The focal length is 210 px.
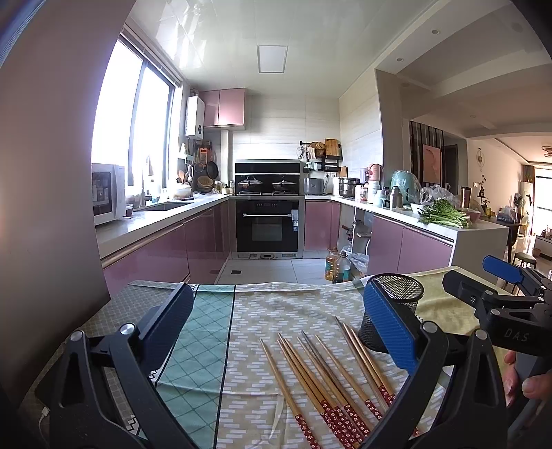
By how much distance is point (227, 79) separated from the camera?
2197 millimetres

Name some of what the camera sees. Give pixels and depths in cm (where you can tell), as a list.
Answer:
- wall (52, 173)
- black mesh cup (400, 297)
- patterned tablecloth (255, 311): 36.7 cm

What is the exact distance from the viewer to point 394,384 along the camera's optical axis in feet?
0.582

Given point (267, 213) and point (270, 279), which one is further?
point (267, 213)

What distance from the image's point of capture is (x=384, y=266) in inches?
51.73

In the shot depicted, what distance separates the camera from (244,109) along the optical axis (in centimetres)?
255.2

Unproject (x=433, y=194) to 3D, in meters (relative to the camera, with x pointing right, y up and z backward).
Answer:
(0.985, 0.180, -1.074)

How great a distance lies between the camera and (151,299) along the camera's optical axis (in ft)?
1.195

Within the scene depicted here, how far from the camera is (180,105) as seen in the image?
2.034 m

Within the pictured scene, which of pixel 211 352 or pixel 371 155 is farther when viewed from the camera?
pixel 371 155

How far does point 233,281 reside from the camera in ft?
6.630

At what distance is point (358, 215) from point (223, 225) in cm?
143.6

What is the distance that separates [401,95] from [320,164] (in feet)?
5.622

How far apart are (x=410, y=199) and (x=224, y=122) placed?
7.870 feet

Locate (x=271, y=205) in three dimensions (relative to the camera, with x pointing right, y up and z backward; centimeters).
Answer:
(-7.5, 20.6, -252.8)

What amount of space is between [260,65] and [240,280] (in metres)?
2.342

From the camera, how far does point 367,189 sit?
1.958 metres

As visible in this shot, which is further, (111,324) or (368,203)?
(368,203)
